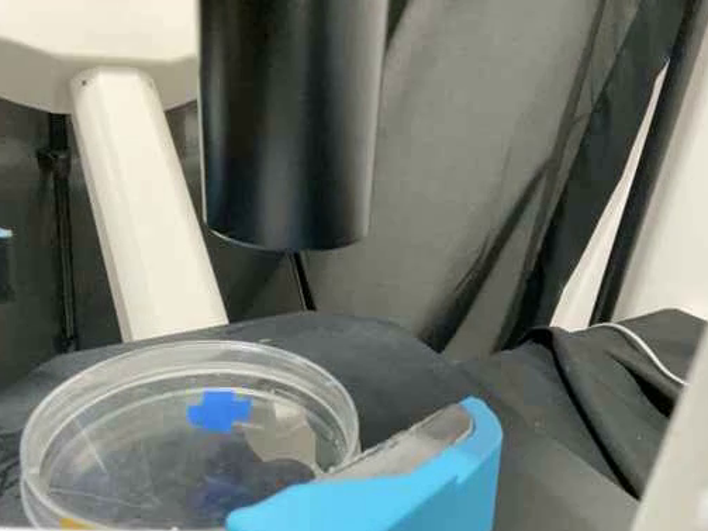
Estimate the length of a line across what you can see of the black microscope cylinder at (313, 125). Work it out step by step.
True span ≈ 4.3 cm
Opposite edges: (201, 124), (376, 126)
Span in pixels = sqrt((376 - 201)^2 + (126 - 124)^2) = 175 px
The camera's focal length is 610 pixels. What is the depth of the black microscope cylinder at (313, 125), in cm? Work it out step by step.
Depth = focal length * true span / span in pixels = 610 * 4.3 / 175 = 15.0 cm
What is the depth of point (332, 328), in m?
0.287
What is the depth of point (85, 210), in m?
0.732
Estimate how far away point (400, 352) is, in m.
0.272
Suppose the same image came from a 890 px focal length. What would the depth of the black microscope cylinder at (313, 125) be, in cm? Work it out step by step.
Depth = focal length * true span / span in pixels = 890 * 4.3 / 175 = 21.9 cm
